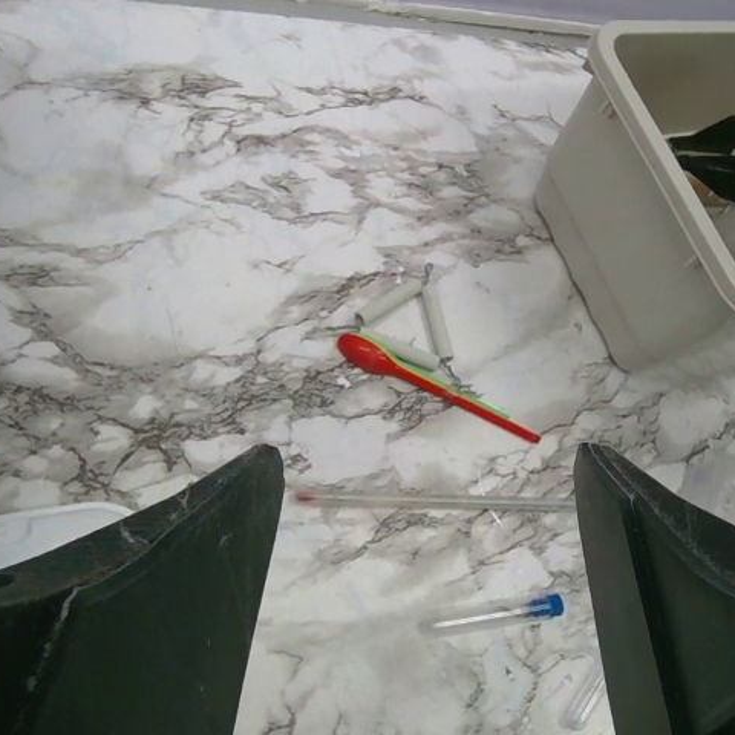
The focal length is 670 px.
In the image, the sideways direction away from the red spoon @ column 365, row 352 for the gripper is right.
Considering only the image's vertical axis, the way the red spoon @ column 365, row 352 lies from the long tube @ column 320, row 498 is up.
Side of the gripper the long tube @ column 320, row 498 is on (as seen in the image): left
